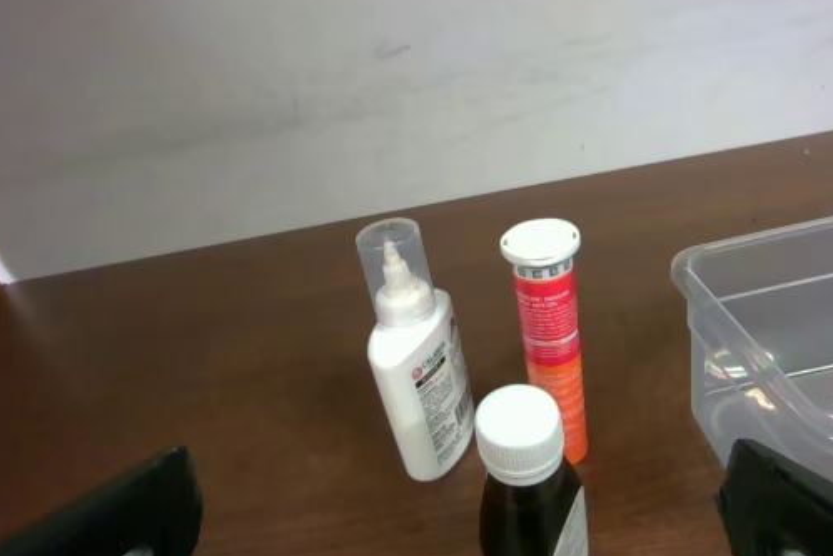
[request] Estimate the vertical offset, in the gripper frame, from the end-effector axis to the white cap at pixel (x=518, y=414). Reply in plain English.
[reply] The up/down move of the end effector in its own frame that lines it up with the white cap at pixel (x=518, y=414) is 1.9 in down.
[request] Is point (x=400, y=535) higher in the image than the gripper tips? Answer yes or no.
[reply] No.
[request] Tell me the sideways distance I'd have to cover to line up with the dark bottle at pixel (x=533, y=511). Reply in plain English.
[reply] The side offset from the fingertips to the dark bottle at pixel (x=533, y=511) works out to 0.9 in to the right.
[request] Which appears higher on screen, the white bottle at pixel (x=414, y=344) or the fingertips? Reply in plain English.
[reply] The white bottle at pixel (x=414, y=344) is higher in the image.
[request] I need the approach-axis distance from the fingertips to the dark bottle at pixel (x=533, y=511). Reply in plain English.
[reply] The dark bottle at pixel (x=533, y=511) lies ahead of the gripper tips, along the gripper axis, by 2.3 in.
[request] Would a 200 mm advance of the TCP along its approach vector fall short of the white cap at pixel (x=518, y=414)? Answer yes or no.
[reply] No.
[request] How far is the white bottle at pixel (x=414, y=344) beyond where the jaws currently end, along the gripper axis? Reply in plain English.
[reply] Projected onto the approach axis, the distance from the fingertips to the white bottle at pixel (x=414, y=344) comes to 5.6 in.
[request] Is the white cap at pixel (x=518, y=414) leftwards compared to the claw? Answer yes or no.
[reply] No.
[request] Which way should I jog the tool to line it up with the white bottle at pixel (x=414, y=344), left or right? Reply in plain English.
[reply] Compared with the jaws, the white bottle at pixel (x=414, y=344) is off to the left.
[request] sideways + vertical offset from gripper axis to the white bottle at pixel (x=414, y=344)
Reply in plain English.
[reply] The sideways and vertical offset from the gripper's axis to the white bottle at pixel (x=414, y=344) is 0.9 in to the left and 2.6 in down.
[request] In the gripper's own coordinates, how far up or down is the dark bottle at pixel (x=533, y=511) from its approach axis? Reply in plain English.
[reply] The gripper's vertical error to the dark bottle at pixel (x=533, y=511), expressed in its own frame, is 3.1 in down.
